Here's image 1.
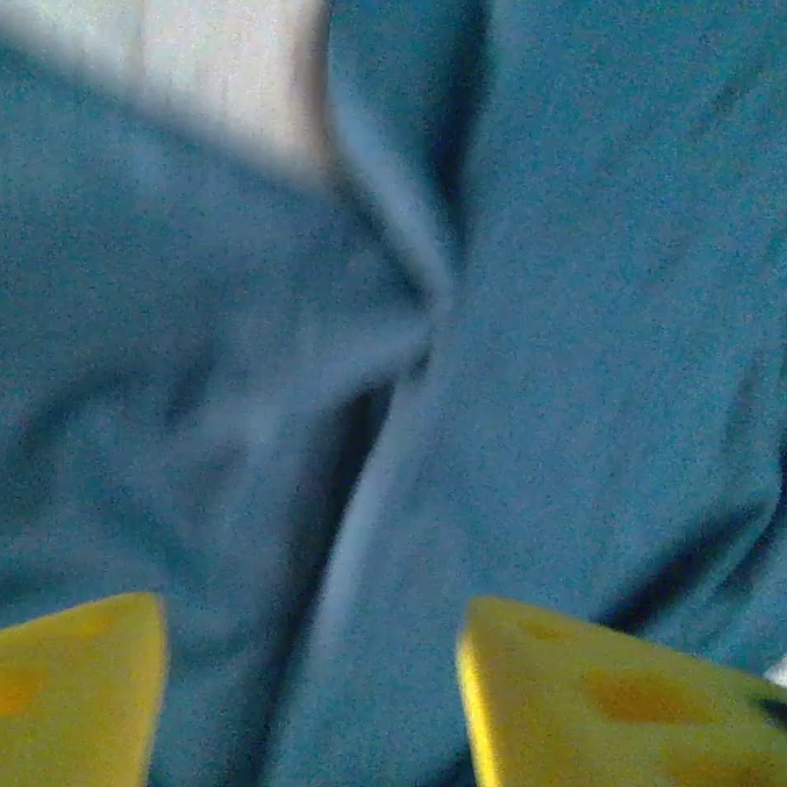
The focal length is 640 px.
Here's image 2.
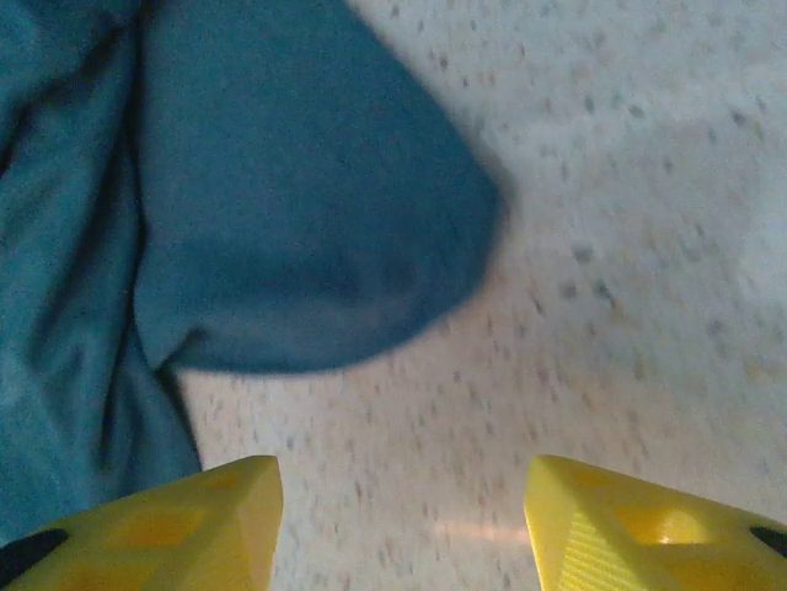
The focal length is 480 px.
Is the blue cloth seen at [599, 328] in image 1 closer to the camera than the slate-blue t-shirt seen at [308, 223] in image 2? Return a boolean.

false

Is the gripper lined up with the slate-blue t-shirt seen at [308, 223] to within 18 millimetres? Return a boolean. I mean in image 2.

false

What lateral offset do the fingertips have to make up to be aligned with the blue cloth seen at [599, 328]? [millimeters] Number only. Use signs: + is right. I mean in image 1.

+101

